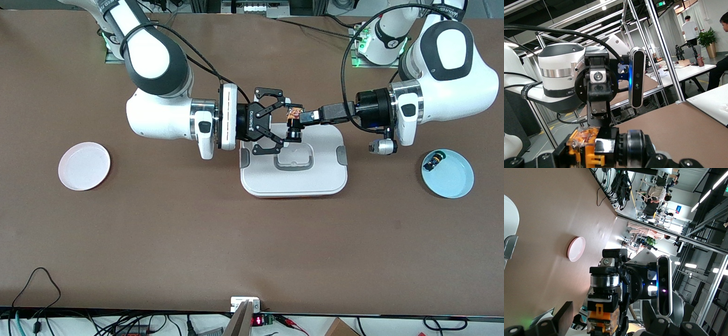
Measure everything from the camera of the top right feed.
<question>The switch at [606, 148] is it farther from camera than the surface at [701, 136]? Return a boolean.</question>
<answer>false</answer>
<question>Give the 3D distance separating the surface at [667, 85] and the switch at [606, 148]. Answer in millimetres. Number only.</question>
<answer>1875</answer>
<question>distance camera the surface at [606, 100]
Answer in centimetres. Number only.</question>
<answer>15.7</answer>
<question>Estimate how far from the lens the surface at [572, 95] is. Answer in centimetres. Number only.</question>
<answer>27.0</answer>
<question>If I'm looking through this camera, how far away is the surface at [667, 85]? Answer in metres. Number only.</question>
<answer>1.875</answer>
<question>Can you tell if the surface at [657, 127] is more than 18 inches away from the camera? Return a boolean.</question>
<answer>true</answer>
